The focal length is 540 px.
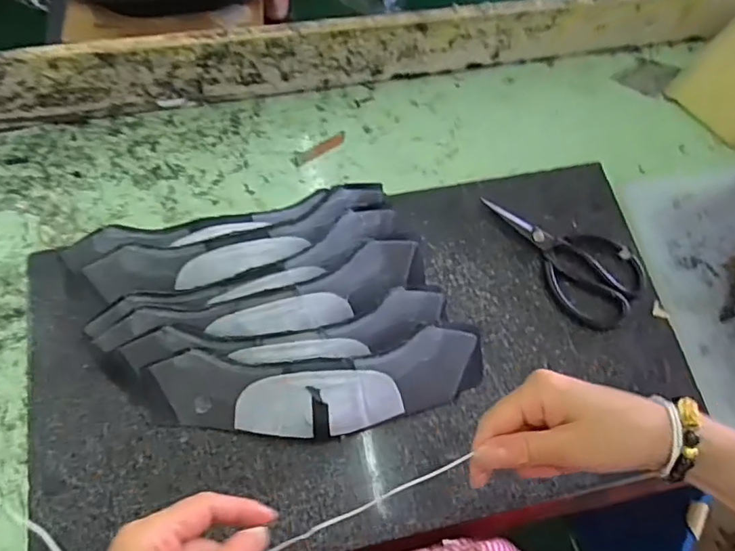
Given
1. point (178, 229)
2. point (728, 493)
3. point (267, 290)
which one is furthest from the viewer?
point (178, 229)

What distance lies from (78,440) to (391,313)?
0.309 meters

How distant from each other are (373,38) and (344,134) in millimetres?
114

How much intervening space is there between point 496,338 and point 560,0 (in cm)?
42.1

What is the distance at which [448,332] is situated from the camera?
0.520 meters

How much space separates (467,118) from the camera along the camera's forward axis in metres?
0.685

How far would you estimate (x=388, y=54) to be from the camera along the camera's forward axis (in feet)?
2.168

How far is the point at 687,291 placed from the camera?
59.4 centimetres

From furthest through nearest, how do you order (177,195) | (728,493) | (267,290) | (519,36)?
1. (519,36)
2. (177,195)
3. (267,290)
4. (728,493)

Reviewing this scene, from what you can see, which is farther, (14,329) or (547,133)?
(547,133)

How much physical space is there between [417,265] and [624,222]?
251 mm

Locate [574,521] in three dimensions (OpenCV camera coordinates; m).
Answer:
(0.454, 0.542, 1.205)

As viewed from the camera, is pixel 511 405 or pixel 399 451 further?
pixel 399 451

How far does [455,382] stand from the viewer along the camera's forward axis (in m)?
0.528

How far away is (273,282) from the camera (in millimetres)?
495

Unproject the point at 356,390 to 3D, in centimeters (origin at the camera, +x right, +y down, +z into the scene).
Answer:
(-1.0, 10.0, 47.3)

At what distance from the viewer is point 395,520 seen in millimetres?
480

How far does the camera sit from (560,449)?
12.85 inches

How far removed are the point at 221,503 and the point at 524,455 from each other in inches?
7.28

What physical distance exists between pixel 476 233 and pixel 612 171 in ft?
0.663

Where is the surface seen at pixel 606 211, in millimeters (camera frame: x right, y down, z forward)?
(271, -73, 622)

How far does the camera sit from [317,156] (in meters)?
0.653

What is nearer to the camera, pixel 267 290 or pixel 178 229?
pixel 267 290
